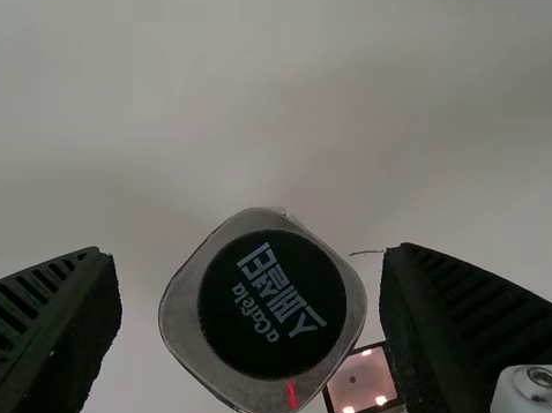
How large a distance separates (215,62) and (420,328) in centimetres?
26.7

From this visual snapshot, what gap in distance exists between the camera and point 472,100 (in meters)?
0.32

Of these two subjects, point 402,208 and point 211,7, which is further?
point 211,7

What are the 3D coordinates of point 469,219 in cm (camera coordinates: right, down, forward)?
(12.9, 0.9, 29.9)

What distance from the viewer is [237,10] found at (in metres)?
0.33

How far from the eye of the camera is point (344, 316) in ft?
0.38

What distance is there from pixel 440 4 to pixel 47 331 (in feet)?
1.15

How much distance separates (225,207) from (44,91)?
14.5cm

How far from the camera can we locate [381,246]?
0.29 metres

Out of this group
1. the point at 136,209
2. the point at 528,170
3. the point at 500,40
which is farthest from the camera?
the point at 500,40

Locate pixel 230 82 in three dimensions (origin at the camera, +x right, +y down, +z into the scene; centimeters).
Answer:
(-3.1, -8.5, 31.2)

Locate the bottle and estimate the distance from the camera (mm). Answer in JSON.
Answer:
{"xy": [271, 306], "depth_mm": 113}

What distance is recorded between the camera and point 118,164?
29.2 cm

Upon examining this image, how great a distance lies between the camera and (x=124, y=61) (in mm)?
310

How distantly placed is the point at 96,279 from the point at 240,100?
0.22 metres

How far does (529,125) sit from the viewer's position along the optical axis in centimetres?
31.9

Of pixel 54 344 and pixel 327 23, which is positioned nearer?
pixel 54 344

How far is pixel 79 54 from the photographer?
30.9 cm
